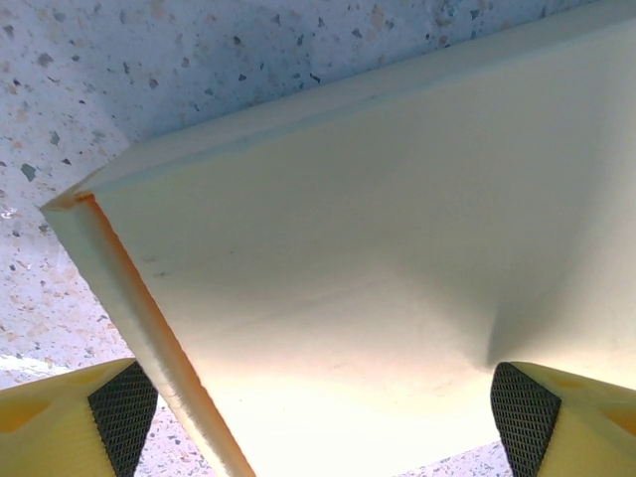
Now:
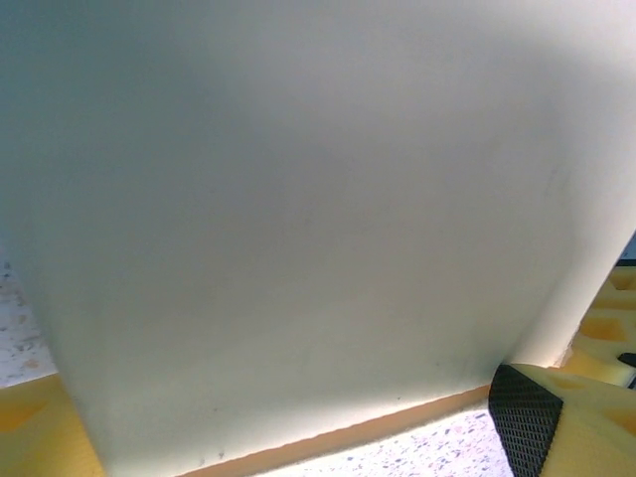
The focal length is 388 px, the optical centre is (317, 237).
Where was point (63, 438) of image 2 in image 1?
on the gripper
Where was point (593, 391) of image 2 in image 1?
on the gripper
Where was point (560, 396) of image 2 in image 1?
on the gripper
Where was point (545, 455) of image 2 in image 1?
on the gripper
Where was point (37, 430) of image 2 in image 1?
on the gripper
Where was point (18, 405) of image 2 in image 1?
on the gripper
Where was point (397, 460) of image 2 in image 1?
out of view
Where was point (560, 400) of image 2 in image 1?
on the gripper
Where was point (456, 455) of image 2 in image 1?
out of view
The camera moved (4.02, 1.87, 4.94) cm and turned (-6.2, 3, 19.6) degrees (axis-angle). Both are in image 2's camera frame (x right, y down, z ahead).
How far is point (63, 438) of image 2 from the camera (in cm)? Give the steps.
In image 1: it moves with the camera, so can't triangulate
Estimated depth ≈ 6.2 cm
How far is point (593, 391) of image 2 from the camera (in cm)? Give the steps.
In image 1: it moves with the camera, so can't triangulate
Estimated depth ≈ 7.2 cm
